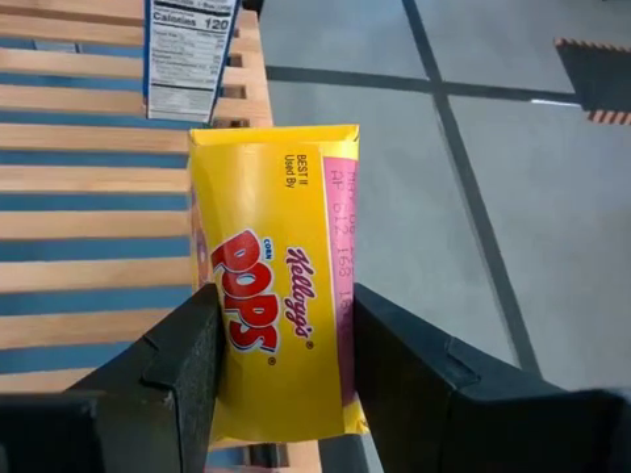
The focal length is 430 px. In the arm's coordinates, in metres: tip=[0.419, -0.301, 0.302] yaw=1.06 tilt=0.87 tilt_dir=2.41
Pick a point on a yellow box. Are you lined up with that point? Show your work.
Yellow box: at (274, 275)
Going straight down, the gripper lands at: (293, 307)
Gap right in the image ≈ -0.011 m
Gap up in the image ≈ 0.001 m
Image right, in the arm's axes = (cos(yaw), sin(yaw)) = (cos(1.06), sin(1.06)) = (0.489, 0.872)
Image up, in the arm's axes = (-sin(yaw), cos(yaw)) = (-0.872, 0.489)
Move = gap right · image right + gap up · image up = -0.011 · (0.489, 0.872) + 0.001 · (-0.872, 0.489) = (-0.006, -0.009) m
New position = tip + move = (0.419, -0.301) + (-0.006, -0.009) = (0.413, -0.310) m
Distance to move = √((-0.006)² + (-0.009)²) = 0.011 m
Lined up (within 0.02 m)? 0.011 < 0.02, so yes
